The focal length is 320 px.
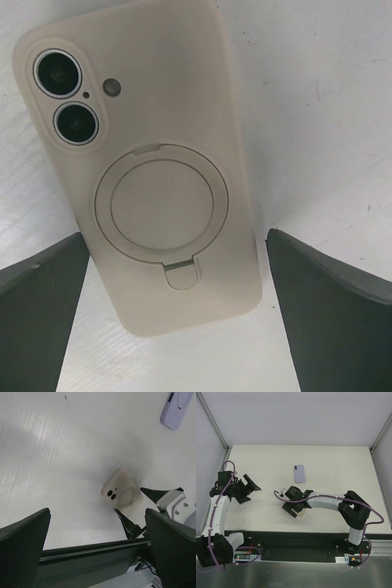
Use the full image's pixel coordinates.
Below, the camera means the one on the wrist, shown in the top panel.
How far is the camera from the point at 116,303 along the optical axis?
0.147m

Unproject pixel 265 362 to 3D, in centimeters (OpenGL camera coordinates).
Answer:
(4.4, -10.6, -20.2)

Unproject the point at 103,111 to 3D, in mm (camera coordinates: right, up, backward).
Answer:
(-33, 30, -111)

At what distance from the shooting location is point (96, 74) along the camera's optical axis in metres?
0.108

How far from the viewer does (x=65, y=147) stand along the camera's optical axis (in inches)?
4.52

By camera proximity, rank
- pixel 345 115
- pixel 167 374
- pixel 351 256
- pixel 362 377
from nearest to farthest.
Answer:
pixel 362 377 → pixel 345 115 → pixel 351 256 → pixel 167 374

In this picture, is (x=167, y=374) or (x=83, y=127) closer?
(x=83, y=127)

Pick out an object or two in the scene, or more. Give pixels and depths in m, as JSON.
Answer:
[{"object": "white table", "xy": [342, 98], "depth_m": 0.135}, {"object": "beige phone case", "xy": [154, 172], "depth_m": 0.122}]

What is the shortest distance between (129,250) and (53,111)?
0.062m

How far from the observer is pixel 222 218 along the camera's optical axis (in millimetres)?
134

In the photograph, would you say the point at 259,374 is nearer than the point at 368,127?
No

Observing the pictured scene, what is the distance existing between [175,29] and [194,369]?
0.186 metres

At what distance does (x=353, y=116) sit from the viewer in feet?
0.458

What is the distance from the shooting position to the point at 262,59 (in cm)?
12.4

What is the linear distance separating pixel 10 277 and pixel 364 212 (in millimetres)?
157

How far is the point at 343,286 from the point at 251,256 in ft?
0.208

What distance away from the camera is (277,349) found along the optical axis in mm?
198

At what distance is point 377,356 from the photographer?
0.224 feet
